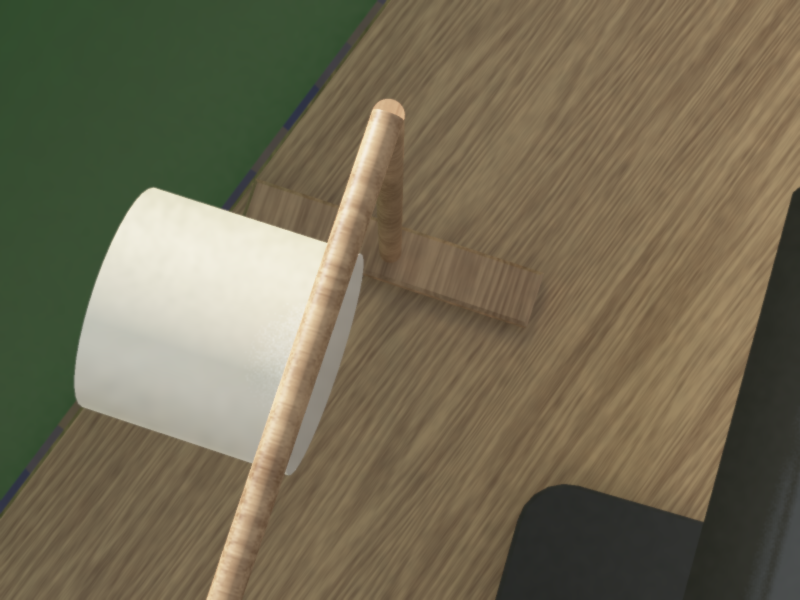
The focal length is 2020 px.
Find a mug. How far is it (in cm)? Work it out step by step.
Position in the image: (203, 325)
Edges: (155, 430), (228, 212)
Size in the image = sqrt((228 - 155)^2 + (430 - 212)^2) = 230 px
Real size ≈ 8.7 cm
Distance = focal length * real size / size in the image = 2020 * 8.7 / 230 = 76.4 cm
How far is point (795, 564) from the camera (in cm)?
72.0
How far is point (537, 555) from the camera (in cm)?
104.2
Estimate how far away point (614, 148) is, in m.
1.078
